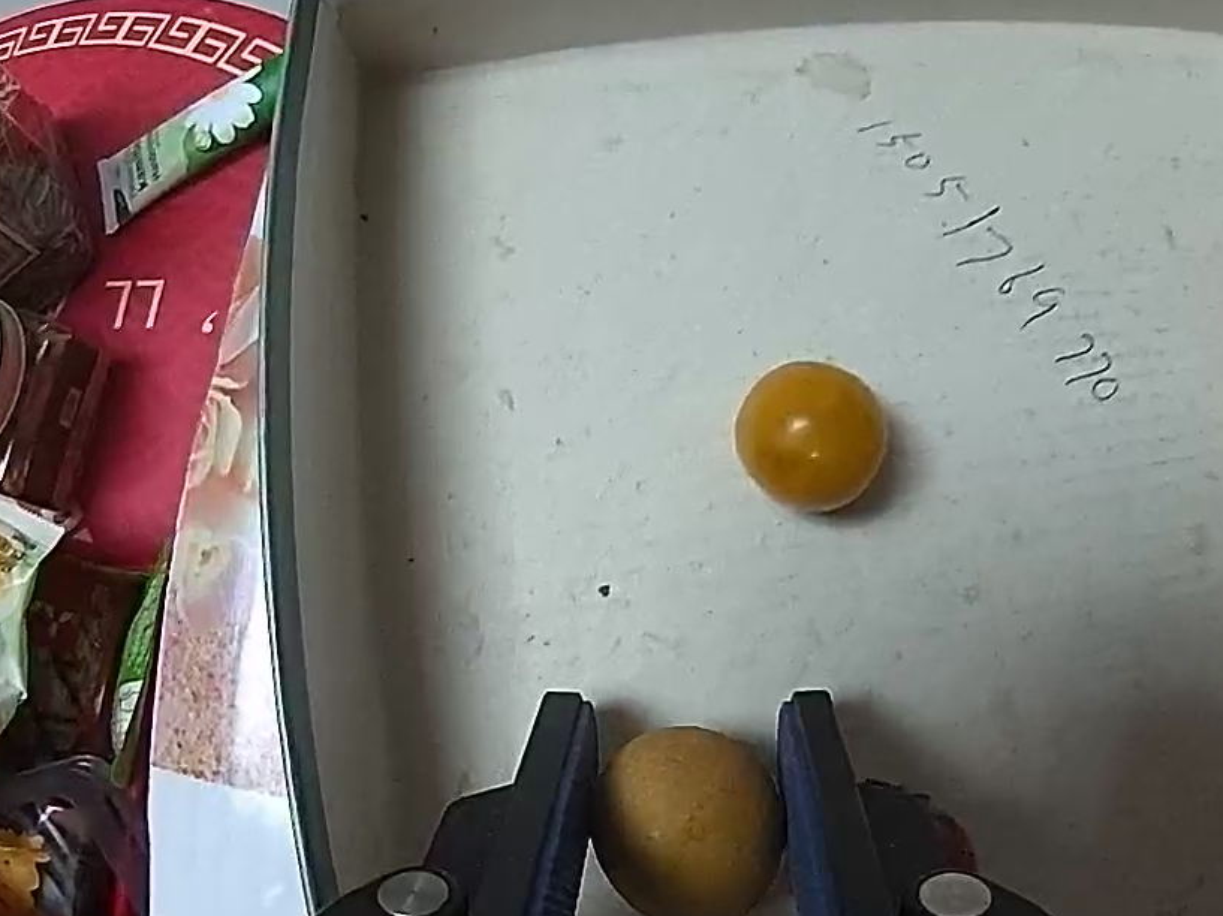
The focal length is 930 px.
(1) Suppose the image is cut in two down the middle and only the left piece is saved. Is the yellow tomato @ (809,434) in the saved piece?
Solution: no
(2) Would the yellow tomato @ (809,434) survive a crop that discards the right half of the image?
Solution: no
